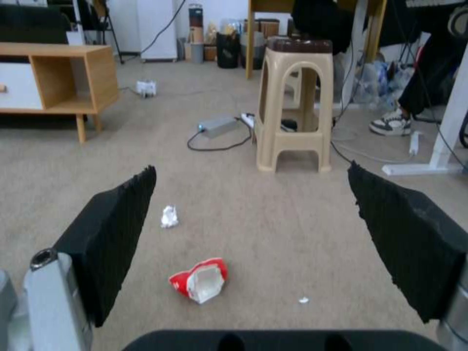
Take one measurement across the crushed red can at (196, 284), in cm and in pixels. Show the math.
Physical span ≈ 13.6 cm
Edges: (179, 292), (227, 270)
Apparent span = √((227 − 179)² + (292 − 270)²) = 53 px
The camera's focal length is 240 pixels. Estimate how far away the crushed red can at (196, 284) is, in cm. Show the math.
Distance = focal length × physical span ÷ apparent span = 240 × 13.6 ÷ 53 = 61.6 cm
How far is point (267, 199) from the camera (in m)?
1.008
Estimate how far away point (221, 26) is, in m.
3.463
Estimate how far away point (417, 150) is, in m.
1.411
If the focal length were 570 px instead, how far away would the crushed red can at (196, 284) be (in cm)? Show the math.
Distance = focal length × physical span ÷ apparent span = 570 × 13.6 ÷ 53 = 146.3 cm
